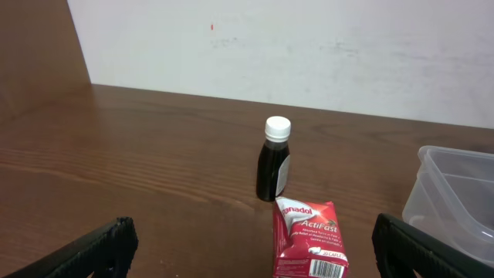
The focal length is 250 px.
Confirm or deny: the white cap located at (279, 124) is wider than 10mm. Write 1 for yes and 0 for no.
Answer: 1
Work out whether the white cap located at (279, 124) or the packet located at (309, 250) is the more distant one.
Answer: the white cap
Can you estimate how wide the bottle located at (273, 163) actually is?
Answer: 38mm
